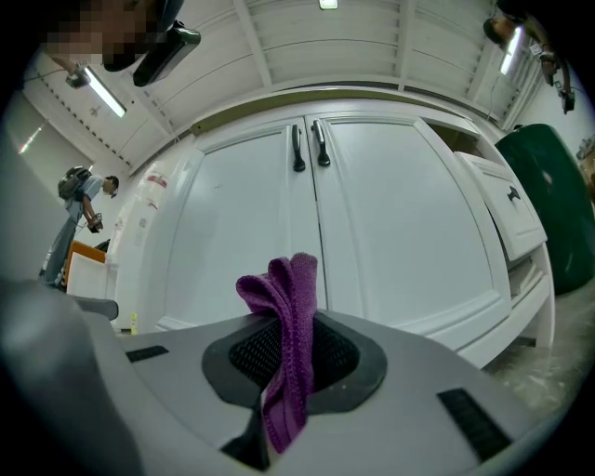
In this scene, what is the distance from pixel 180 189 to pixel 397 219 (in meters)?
0.38

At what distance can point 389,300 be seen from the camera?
0.12 m

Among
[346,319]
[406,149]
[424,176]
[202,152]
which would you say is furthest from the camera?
[202,152]

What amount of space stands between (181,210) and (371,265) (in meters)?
0.31

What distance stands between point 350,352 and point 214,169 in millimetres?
327

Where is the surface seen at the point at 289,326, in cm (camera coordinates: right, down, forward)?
(-0.6, 5.6, 8.1)

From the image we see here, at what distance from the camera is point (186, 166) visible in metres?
0.26

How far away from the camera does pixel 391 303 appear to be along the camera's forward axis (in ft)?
0.38

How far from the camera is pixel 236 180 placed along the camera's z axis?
21.2 centimetres

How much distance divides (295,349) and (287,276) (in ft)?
0.16

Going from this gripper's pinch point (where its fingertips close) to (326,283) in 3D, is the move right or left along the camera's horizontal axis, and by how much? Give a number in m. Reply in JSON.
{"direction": "right", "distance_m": 0.035}

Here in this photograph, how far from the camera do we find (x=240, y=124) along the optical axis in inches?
11.38

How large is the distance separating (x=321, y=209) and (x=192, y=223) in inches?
7.92

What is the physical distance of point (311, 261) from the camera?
0.10 m

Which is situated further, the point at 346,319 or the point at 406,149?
the point at 406,149

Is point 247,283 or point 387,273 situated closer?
point 247,283

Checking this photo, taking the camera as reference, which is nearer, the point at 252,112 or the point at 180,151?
the point at 252,112

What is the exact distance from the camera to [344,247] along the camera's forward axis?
0.474 feet

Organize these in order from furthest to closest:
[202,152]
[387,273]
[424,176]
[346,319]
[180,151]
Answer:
[180,151]
[202,152]
[424,176]
[387,273]
[346,319]

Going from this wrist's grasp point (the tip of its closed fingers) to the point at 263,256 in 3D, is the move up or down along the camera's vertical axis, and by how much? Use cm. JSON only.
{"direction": "up", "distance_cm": 3.4}

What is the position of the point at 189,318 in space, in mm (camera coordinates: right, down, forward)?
(-146, 106, 146)

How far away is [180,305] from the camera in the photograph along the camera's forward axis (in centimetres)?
15.3

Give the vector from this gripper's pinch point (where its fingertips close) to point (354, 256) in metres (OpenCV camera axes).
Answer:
(0.065, -0.036, 0.033)

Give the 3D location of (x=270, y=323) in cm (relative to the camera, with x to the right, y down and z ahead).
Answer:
(-1.7, 5.1, 7.7)

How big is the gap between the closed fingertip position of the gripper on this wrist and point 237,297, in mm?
76

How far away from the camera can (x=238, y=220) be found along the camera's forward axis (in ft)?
0.60

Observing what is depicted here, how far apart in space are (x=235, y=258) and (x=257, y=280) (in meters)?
0.09
